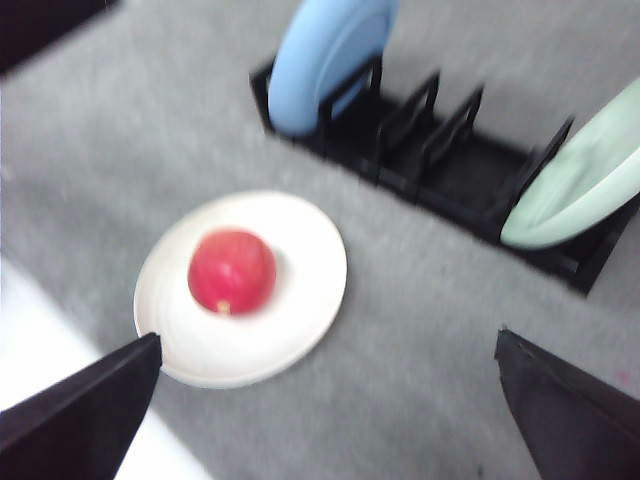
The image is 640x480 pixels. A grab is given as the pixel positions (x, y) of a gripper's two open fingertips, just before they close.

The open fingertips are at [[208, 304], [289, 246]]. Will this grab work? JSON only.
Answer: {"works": false, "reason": "slips"}

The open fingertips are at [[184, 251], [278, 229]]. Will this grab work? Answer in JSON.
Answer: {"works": false, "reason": "slips"}

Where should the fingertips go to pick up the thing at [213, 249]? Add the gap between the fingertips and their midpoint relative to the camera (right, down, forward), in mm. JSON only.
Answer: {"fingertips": [[180, 279], [279, 263]], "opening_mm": 90, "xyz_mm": [-87, 29, 400]}

